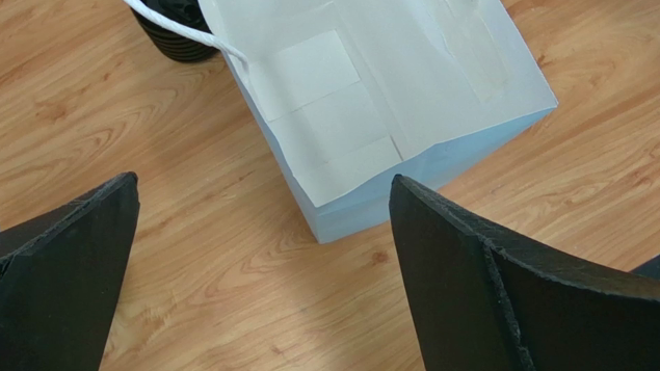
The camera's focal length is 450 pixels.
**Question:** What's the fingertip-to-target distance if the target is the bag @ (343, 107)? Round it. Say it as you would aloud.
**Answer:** Thirty-four centimetres.

